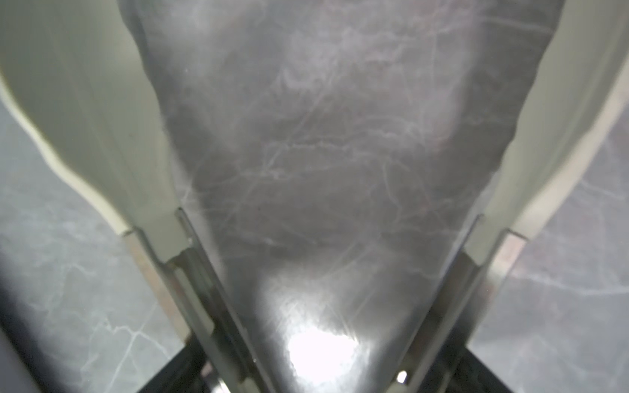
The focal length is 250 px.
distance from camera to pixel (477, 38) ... 0.079 meters
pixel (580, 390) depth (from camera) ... 0.094 meters
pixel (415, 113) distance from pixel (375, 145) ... 0.016 meters
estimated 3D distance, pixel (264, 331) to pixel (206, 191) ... 0.056 meters
